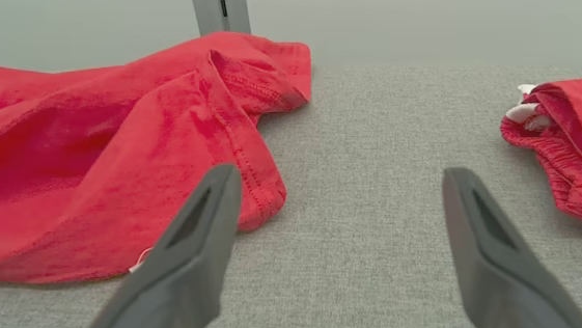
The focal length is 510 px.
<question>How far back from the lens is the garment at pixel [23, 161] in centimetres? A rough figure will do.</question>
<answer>About 30 cm.</answer>
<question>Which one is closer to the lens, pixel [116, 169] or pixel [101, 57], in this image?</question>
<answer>Pixel [116, 169].</answer>
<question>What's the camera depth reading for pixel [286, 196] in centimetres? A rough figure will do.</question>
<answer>About 29 cm.</answer>
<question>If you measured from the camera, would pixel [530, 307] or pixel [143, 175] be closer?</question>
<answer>Pixel [530, 307].</answer>
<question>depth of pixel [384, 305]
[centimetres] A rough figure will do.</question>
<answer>About 23 cm.</answer>
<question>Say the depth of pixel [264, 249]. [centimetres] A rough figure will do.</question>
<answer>About 26 cm.</answer>
